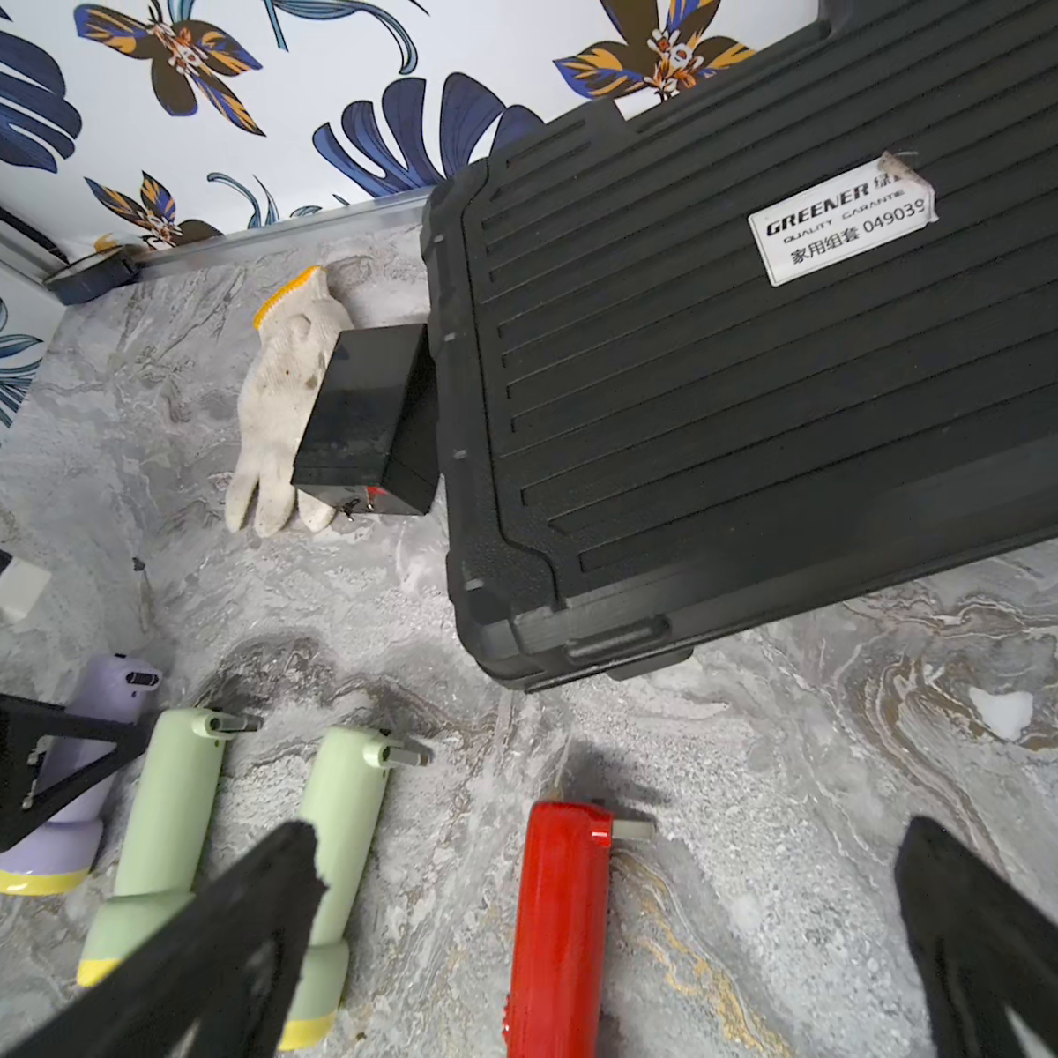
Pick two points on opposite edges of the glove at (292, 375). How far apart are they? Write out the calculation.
Physical size ≈ 19.6 cm
Endpoints: (277, 530), (302, 275)
Apparent size = √((302 - 277)² + (530 - 275)²) = 256 px
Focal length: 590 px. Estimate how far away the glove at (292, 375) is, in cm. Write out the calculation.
Distance from the camera = focal length · physical size / apparent size = 590 · 19.6 / 256 = 45.2 cm
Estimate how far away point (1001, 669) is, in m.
0.239
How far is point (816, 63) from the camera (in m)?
0.277
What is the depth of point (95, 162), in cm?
54.0
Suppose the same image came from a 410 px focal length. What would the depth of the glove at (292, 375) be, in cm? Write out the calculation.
Distance from the camera = focal length · physical size / apparent size = 410 · 19.6 / 256 = 31.4 cm
